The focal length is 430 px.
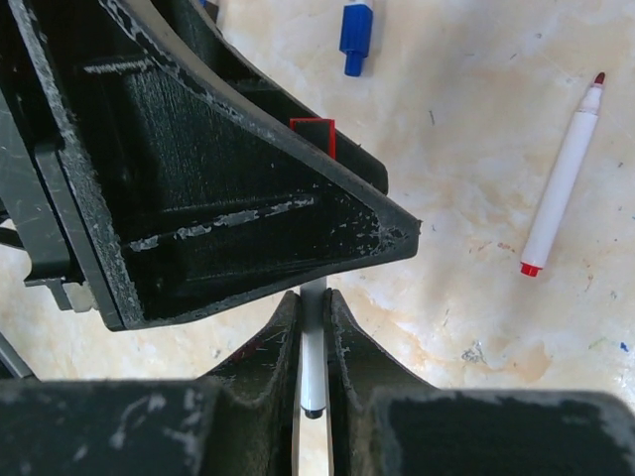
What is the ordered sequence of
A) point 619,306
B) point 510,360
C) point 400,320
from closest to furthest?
point 619,306
point 510,360
point 400,320

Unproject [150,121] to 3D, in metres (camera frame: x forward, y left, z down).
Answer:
(0.099, 0.038, -0.027)

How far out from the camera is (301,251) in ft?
0.39

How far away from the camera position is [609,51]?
172mm

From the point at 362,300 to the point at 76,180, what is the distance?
0.555 feet

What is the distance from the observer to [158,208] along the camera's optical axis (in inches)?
4.29

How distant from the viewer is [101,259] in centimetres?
10.2

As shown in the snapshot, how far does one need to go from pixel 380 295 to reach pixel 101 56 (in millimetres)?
176

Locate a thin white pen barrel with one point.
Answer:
(312, 362)

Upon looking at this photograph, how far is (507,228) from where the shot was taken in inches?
7.72

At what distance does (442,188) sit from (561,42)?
8.0 cm

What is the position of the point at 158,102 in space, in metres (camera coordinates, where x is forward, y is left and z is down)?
(0.097, 0.036, -0.030)

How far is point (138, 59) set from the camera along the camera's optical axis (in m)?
0.09

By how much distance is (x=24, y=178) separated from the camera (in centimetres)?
9.7

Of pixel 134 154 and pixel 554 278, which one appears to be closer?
pixel 134 154

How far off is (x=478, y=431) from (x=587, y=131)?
7.22 inches

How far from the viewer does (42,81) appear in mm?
84

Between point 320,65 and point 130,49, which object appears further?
point 320,65
